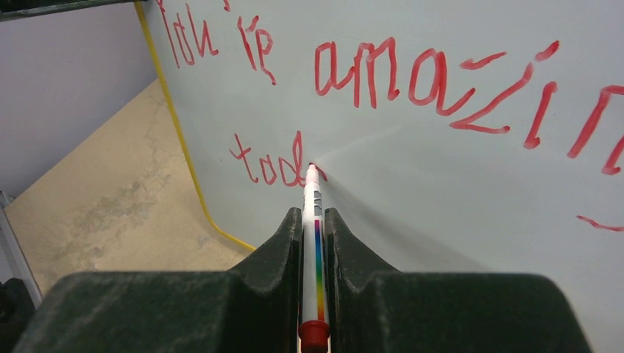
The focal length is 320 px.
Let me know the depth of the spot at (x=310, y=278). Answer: Approximately 10.8 cm.
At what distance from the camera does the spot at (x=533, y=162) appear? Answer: That's 13.8 cm.
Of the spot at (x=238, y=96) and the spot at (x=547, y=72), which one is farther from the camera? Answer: The spot at (x=238, y=96) is further away.
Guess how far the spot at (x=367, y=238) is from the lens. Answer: It's about 22.5 cm away.
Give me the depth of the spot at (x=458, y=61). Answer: It's roughly 13.3 cm from the lens.
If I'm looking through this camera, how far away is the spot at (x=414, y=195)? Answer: It's 18.2 cm away.
